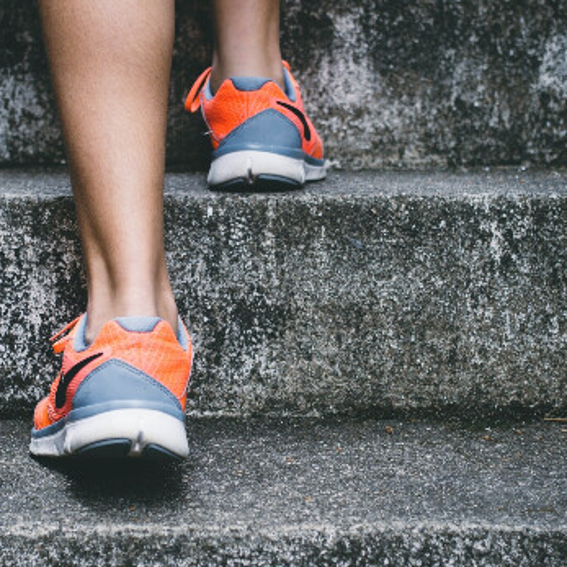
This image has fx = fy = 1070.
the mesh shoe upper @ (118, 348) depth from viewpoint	78.1 centimeters.
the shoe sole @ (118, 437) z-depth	74.8 centimeters.
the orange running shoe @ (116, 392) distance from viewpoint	76.0 centimeters.
